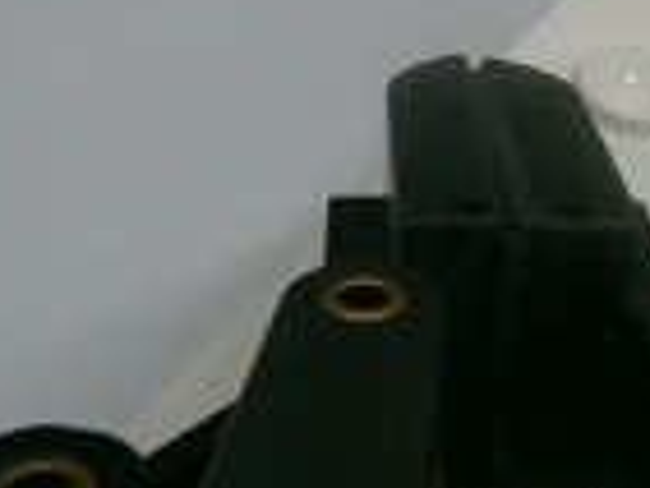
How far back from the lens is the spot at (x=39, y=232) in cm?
15.2
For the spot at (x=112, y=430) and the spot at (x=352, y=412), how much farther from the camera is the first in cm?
6.8
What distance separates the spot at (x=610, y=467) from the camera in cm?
8.2
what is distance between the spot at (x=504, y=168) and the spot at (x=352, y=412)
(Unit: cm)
3.4
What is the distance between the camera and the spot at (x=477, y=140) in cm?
9.4
